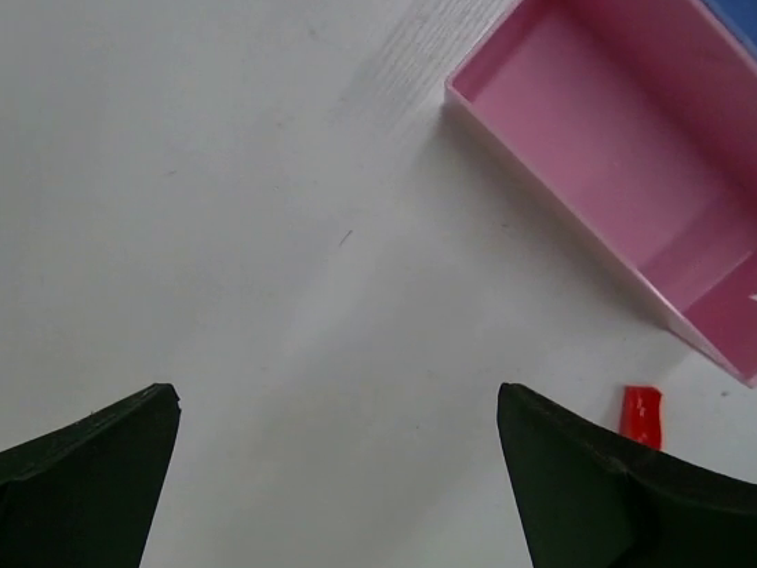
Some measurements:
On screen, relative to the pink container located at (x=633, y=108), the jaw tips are lower.
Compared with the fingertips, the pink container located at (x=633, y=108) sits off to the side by 5.4 inches right.
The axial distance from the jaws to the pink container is 6.2 inches.
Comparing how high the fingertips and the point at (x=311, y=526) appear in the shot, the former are higher.
